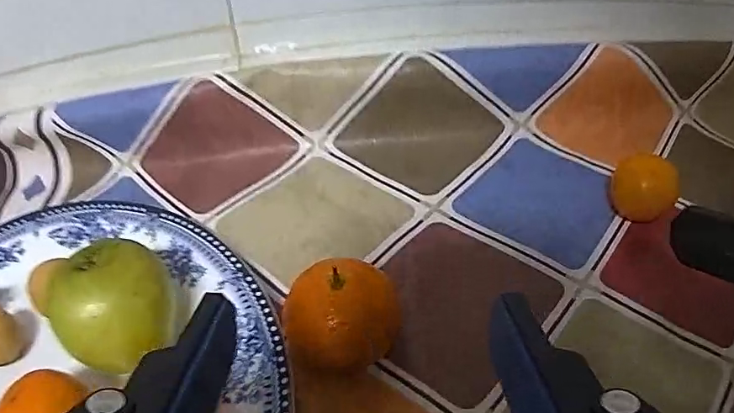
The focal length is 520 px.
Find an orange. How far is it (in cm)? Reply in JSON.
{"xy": [341, 310], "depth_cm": 16.2}
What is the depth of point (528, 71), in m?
0.26
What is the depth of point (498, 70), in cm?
25.9
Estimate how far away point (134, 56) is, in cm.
27.3
